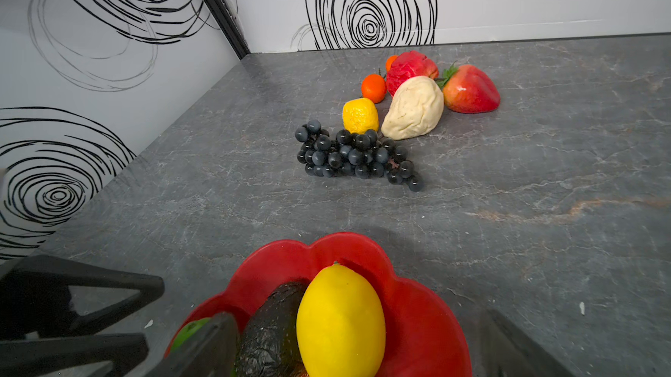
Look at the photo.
Input: Relative to the hand, does the red fruit bowl at <423, 376> fall on the left or right? Tell me briefly.
Output: Right, that's it.
Input: What is the yellow lemon at <339, 324>'s position relative to the fingertips, in the tool frame? Tell me briefly.
Output: 1.3 centimeters to the left, 7.8 centimeters down and 5.5 centimeters forward from the fingertips.
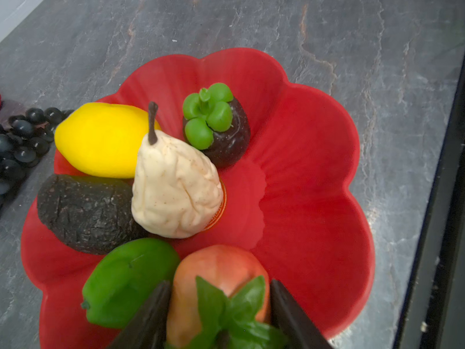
Input: Relative to the hand, does the yellow lemon at <97, 138> fall on the left or right? Tell me briefly.
Output: Left, that's it.
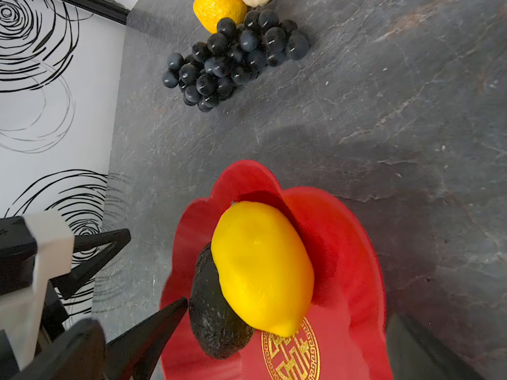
Input: Relative to the hand, does the dark green-capped fruit at <222, 332> fall on the left or right? Tell me briefly.
Output: Left, that's it.
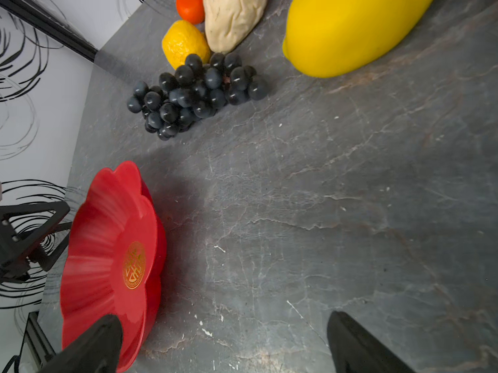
Input: Relative to the hand, does the red bowl at <110, 280> fall on the left or right? Tell me briefly.
Output: Left, that's it.
